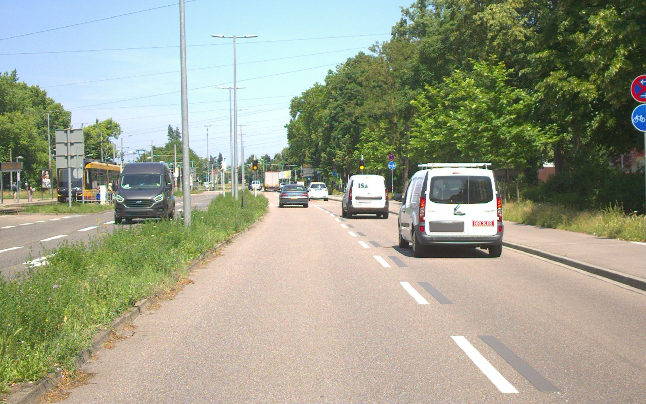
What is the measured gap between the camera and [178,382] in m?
8.67

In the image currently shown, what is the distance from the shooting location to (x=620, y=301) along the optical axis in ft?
48.2

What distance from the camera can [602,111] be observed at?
43059 mm

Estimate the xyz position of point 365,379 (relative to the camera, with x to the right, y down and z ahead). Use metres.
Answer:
(0.34, 1.39, 8.85)

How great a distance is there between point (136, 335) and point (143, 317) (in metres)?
1.34

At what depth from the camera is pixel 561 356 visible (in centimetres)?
1009

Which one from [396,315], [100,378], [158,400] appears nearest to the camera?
[158,400]

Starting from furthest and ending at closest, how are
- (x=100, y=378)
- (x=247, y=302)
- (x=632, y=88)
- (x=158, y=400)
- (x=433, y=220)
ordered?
(x=632, y=88)
(x=433, y=220)
(x=247, y=302)
(x=100, y=378)
(x=158, y=400)

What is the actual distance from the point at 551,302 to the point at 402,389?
255 inches

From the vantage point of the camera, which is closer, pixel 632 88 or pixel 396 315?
pixel 396 315

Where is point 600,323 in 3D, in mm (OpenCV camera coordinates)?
(3003, 1342, 12392)

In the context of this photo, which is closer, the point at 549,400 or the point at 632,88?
the point at 549,400

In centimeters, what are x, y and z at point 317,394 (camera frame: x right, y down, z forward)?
(-2, 138, 819)

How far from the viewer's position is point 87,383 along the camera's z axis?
27.8ft

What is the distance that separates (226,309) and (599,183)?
3320 cm

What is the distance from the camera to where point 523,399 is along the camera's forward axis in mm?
8065

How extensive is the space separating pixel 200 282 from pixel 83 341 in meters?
7.66

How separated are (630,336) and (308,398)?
4.59 meters

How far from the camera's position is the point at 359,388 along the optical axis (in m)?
8.45

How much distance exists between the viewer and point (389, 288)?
16019 millimetres

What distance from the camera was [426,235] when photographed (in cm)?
2226

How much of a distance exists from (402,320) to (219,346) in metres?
2.76

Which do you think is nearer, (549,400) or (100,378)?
(549,400)
